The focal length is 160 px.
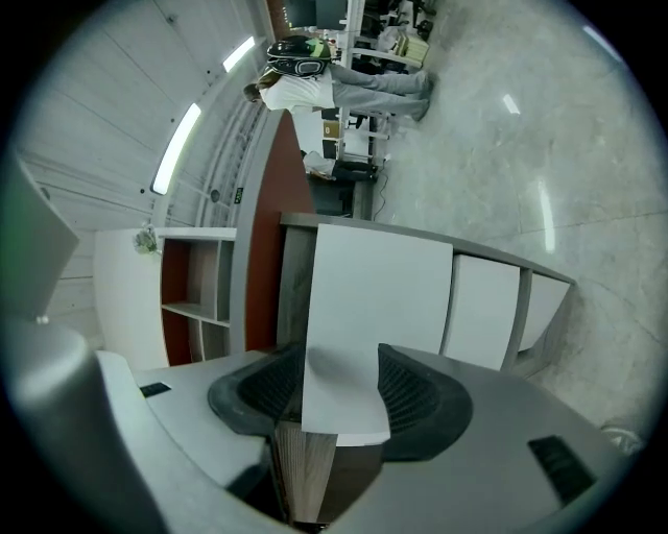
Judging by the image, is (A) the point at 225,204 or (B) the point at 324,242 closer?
(B) the point at 324,242

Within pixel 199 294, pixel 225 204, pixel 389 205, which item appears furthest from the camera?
pixel 225 204

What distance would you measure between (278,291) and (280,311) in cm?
1.8

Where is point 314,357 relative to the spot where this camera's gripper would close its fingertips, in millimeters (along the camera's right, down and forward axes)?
(-11, 19, 7)

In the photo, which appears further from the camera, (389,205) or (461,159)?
(389,205)

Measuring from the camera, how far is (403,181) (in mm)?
1489

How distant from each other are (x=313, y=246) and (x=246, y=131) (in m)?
4.317

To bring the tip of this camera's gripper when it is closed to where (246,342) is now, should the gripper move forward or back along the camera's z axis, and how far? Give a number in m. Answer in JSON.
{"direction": "back", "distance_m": 0.023}

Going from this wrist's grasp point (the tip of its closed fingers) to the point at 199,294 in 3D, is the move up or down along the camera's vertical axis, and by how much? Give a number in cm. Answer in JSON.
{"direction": "down", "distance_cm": 6.2}

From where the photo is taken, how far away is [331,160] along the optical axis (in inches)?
100.86

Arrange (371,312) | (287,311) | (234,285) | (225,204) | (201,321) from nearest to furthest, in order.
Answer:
(234,285), (371,312), (287,311), (201,321), (225,204)

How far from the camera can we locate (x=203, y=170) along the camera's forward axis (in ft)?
6.127

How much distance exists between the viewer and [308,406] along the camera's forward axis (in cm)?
10.1

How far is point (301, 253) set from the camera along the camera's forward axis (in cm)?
13.4

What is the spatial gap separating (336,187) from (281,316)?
11.725 ft

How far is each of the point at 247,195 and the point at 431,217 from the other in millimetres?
1194

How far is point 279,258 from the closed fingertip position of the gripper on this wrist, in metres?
0.080

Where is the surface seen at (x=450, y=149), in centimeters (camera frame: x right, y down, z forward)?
(72.1, -74.3, 73.5)

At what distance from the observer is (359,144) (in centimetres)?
303.5

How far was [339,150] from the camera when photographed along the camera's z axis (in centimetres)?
241.1

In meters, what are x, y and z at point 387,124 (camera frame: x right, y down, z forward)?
(0.845, -2.364, 2.031)

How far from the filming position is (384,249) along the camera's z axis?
10.4cm

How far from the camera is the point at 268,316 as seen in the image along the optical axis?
0.120 meters

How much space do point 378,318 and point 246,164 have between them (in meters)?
3.993

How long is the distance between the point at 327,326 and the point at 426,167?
144.8 centimetres

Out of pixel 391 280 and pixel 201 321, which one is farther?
pixel 201 321

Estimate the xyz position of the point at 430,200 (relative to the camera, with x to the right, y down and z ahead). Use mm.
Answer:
(682, -478, 1003)
